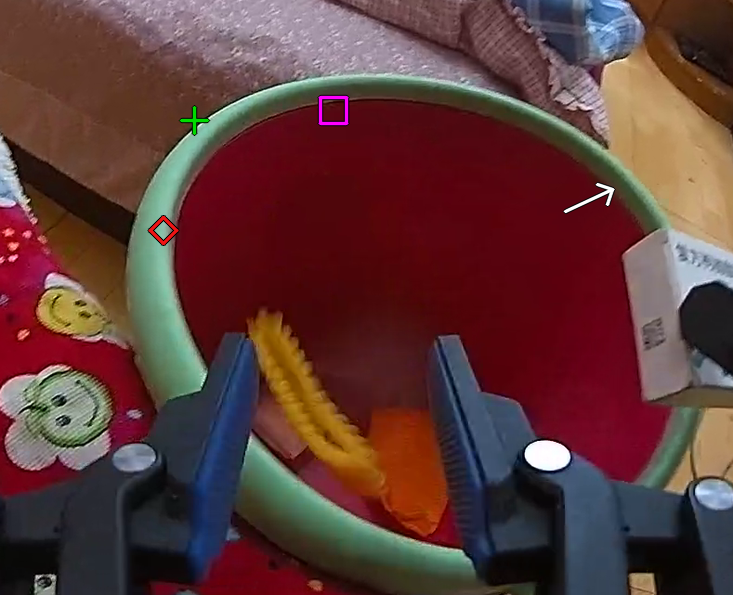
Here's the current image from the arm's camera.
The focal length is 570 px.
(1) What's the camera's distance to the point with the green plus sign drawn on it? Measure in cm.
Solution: About 55.7 cm from the camera.
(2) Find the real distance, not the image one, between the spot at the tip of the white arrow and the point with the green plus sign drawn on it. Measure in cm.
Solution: 43.8 cm
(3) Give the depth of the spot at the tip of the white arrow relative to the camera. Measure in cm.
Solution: Roughly 27.6 cm.
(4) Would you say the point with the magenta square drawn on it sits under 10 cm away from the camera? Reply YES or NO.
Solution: NO
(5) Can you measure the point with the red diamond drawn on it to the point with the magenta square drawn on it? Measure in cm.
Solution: Estimated: 12.6 cm.
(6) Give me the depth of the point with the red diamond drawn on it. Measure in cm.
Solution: Looks like 18.1 cm.
